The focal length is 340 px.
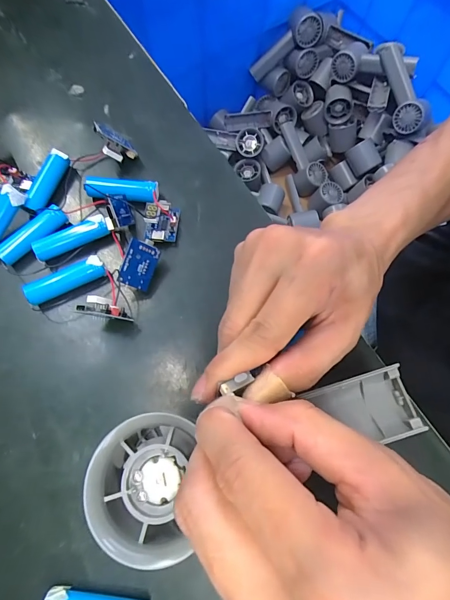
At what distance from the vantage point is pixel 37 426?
197 millimetres

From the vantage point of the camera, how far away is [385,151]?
69.3cm

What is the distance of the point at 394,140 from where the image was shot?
2.144ft

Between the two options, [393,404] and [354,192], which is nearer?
[393,404]

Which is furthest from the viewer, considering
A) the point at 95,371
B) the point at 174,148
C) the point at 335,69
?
the point at 335,69

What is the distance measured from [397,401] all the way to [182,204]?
0.191m

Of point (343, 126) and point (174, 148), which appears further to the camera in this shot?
point (343, 126)

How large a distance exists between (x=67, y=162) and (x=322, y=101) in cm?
64.7

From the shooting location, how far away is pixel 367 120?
2.281ft

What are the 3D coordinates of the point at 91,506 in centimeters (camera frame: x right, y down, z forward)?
(-5.5, 8.5, 13.9)

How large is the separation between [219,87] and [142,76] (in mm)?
503

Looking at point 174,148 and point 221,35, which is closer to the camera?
point 174,148

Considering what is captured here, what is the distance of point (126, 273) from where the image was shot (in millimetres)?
212

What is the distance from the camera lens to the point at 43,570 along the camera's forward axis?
0.174 meters

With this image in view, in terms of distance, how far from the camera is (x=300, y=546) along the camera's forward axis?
83mm

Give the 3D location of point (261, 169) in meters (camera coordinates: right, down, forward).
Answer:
(0.080, -0.284, 0.726)

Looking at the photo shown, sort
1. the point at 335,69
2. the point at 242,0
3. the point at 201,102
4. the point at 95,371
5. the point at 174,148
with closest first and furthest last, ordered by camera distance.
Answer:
the point at 95,371, the point at 174,148, the point at 242,0, the point at 335,69, the point at 201,102

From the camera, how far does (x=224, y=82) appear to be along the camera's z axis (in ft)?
2.307

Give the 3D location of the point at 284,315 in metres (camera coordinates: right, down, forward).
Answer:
(0.026, 0.007, 0.144)

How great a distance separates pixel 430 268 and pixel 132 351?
290 mm

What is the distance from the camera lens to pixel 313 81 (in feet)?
2.323

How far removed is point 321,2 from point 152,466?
2.917ft
